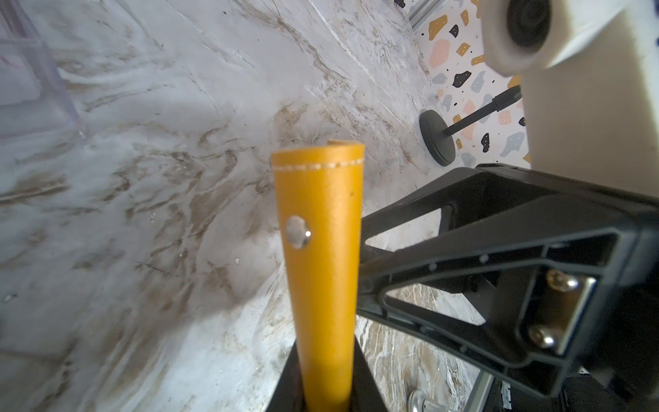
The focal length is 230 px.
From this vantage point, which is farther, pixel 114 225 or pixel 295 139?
pixel 295 139

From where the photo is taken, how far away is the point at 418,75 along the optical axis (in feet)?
1.739

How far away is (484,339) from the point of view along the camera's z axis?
9.2cm

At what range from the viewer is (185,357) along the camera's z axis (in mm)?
137

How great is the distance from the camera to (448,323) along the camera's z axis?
9.2cm

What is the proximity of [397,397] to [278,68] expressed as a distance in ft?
1.133

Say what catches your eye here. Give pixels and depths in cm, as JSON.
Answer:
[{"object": "yellow cover", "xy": [321, 250], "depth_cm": 4.9}]

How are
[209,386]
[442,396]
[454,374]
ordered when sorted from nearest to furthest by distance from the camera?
[209,386], [442,396], [454,374]

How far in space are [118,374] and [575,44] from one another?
0.747 feet

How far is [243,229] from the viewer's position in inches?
7.06

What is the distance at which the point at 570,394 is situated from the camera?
0.303 meters

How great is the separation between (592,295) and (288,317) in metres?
0.165

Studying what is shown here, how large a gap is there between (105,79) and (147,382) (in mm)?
174

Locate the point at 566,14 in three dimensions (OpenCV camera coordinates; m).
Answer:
(0.071, -0.056, 0.069)

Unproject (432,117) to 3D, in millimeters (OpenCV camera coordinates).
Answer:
(216, -186, 468)

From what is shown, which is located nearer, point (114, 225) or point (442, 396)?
point (114, 225)

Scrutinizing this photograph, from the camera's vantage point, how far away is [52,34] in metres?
0.140

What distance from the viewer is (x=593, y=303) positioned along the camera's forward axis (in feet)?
0.234
